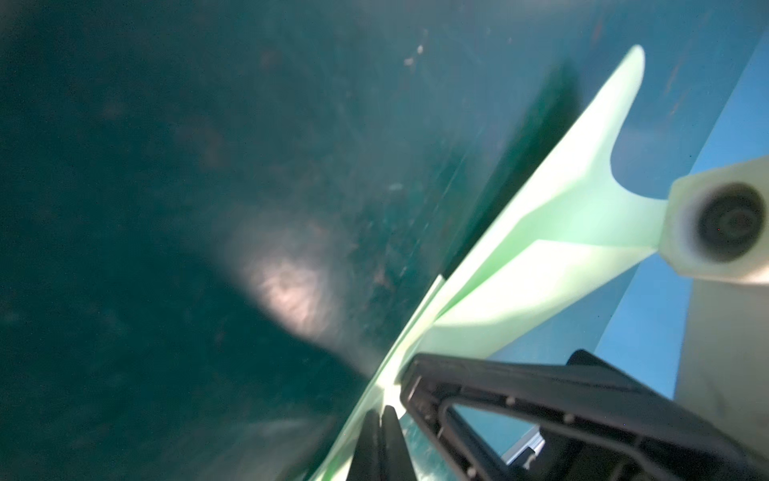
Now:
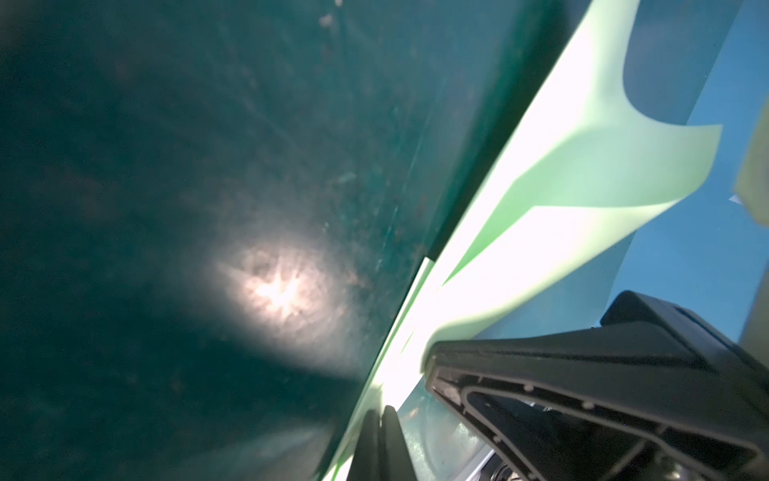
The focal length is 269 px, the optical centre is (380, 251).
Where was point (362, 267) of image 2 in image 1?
[390, 270]
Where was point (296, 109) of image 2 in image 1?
[372, 121]
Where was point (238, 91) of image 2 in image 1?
[336, 97]
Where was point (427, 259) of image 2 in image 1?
[440, 277]
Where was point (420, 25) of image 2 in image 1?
[472, 82]
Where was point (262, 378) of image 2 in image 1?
[285, 353]
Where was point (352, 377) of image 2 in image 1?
[358, 375]
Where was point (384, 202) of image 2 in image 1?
[418, 216]
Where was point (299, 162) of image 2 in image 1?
[364, 163]
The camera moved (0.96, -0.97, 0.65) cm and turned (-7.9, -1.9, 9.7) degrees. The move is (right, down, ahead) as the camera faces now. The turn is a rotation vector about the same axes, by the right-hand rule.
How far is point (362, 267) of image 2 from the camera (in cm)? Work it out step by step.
In image 1: (390, 270)
Lens distortion: small
With the camera's turn undone = (390, 270) rotated by (7.9, 1.9, -9.7) degrees = (399, 230)
Parallax in x = 399 - 362 = 37 px
Pixels from centre = 399 - 380 = 19 px
Depth = (focal length · move right - pixels from centre · move ahead) / parallax = (269 · 0.96 - 19 · 0.65) / 37 = (258.24 - 12.35) / 37 = 245.89 / 37 = 6.6 cm
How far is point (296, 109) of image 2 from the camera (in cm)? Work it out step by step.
In image 1: (372, 121)
Lens distortion: small, but non-square pixels can throw off triangulation
Estimated depth ≈ 4.6 cm
